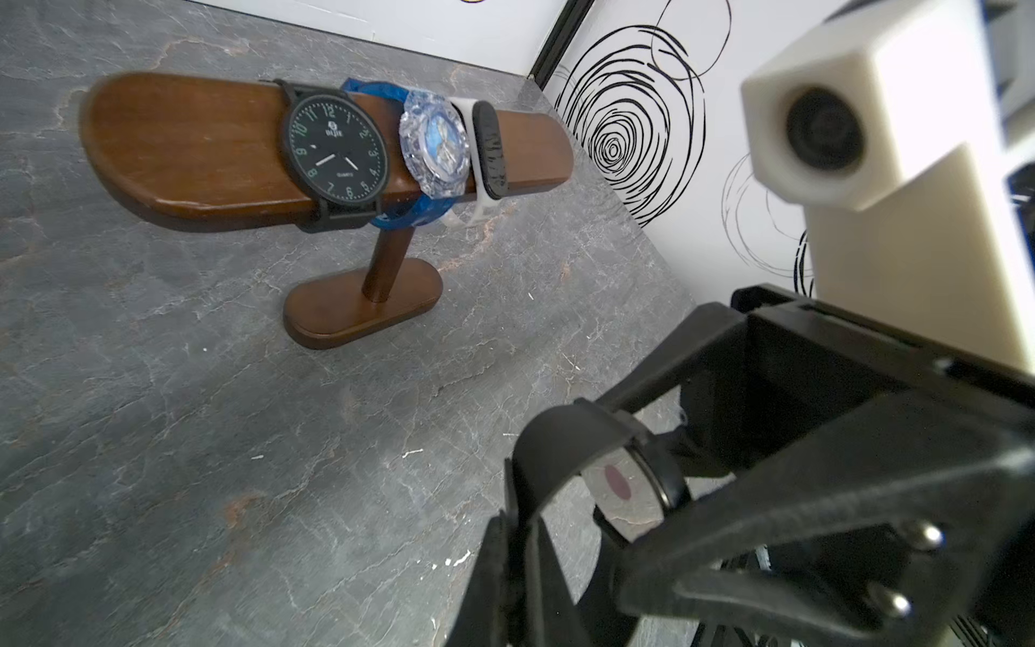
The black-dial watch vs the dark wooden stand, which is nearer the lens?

dark wooden stand

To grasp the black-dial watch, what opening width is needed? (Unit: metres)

0.040

